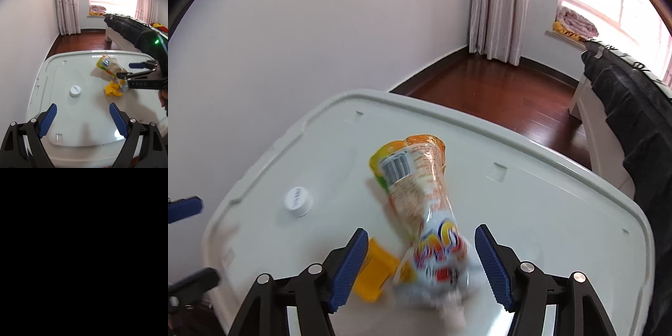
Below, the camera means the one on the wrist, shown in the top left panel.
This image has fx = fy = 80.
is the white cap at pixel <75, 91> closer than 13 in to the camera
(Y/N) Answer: Y.
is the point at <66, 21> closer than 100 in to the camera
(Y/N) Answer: Y.
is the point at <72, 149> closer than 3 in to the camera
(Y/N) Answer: N.
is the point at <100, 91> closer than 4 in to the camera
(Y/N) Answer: N.
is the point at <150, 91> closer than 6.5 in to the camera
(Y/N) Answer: N.
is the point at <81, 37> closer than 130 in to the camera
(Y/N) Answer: Y.
